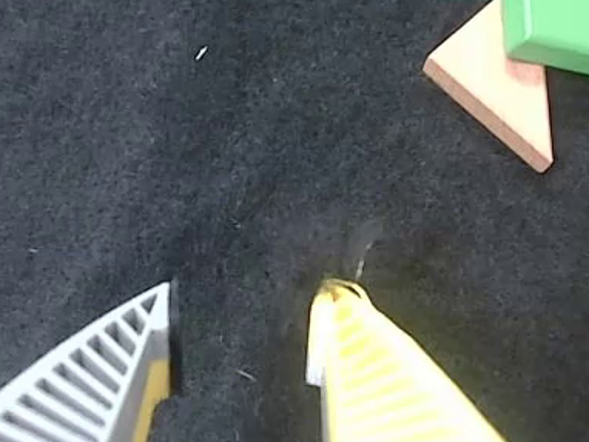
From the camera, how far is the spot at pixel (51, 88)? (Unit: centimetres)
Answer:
16.1 cm.
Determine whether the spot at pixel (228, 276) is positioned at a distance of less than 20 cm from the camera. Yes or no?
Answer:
Yes
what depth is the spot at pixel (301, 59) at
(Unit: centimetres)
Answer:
I'd say 16.2 cm.
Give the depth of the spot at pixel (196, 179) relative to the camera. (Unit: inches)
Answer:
Somewhere near 6.2 in.
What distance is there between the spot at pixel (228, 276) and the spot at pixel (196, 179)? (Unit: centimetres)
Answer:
Close to 2.3 cm.
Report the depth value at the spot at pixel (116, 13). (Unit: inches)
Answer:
6.5 in, roughly.
